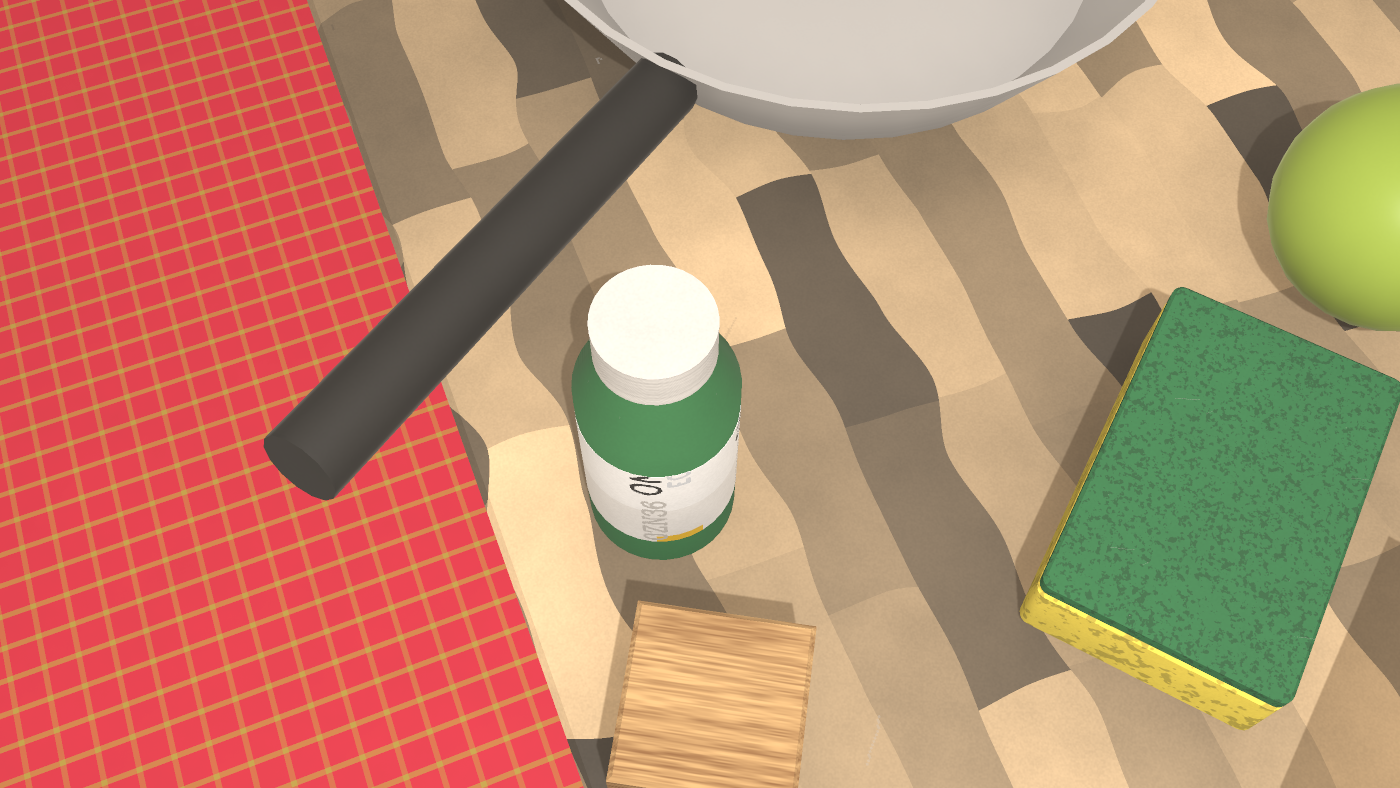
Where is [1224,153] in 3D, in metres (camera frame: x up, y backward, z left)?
(0.080, -0.459, -0.174)

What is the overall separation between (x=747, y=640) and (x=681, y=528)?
1.83 inches

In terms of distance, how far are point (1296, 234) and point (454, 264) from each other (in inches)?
9.47

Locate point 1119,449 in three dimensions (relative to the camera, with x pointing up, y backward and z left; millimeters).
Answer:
(-15, -375, -114)

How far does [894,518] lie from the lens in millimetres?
400

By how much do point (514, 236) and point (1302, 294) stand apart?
237 mm

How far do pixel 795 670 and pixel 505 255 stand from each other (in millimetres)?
133

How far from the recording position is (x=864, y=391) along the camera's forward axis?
419 mm

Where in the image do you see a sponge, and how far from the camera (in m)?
[1216, 510], 0.368 m

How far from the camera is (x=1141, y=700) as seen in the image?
377 mm

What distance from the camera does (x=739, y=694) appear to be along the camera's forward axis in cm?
33.2

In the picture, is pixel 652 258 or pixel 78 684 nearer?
pixel 652 258

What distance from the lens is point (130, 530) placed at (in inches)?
47.39

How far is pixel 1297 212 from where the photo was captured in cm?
39.9

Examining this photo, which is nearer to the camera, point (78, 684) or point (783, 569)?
point (783, 569)

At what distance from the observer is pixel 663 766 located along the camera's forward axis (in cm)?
32.4

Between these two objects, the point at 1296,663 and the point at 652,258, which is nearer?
the point at 1296,663

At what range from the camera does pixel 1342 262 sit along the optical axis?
15.38 inches
